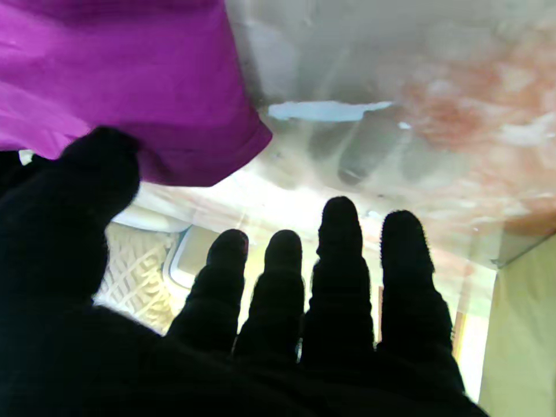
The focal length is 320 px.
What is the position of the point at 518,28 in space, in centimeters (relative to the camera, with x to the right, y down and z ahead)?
(4.7, -3.5, 6.4)

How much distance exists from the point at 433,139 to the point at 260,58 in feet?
0.197

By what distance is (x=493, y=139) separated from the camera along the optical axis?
0.312 feet

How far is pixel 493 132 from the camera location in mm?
93

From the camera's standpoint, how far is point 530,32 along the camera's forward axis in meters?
0.064

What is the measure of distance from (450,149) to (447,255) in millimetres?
121

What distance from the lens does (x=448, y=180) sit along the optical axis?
0.123 m

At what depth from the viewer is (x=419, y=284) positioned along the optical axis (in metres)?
0.112

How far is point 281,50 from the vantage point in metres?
0.090

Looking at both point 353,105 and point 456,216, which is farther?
point 456,216

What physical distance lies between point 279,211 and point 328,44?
180 mm

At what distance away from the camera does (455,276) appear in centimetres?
24.4

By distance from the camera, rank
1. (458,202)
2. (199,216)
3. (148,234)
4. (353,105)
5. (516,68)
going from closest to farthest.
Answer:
(516,68) < (353,105) < (458,202) < (199,216) < (148,234)

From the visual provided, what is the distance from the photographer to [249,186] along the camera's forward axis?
22.4 cm

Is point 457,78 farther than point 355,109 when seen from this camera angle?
No

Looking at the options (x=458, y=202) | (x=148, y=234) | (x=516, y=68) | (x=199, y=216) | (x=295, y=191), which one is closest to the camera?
(x=516, y=68)

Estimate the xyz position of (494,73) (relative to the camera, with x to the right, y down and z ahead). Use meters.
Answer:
(0.049, -0.031, 0.075)

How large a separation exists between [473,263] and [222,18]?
19.6 cm

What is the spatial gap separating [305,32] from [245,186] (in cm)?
15.1

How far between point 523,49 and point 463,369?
454 mm

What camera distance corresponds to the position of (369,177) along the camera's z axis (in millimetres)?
145

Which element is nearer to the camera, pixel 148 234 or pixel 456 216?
pixel 456 216

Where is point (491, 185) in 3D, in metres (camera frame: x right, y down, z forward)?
(0.074, -0.008, 0.117)
